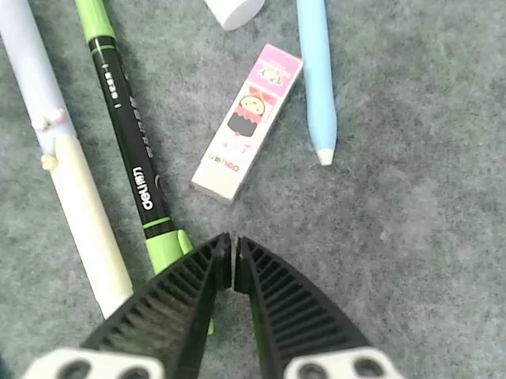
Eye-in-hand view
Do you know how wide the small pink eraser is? Somewhere near 16 millimeters.
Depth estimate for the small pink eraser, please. 125 millimeters from the camera.
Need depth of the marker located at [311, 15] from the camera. Roughly 140 millimeters from the viewpoint.
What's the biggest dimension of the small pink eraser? 59 millimeters, roughly.
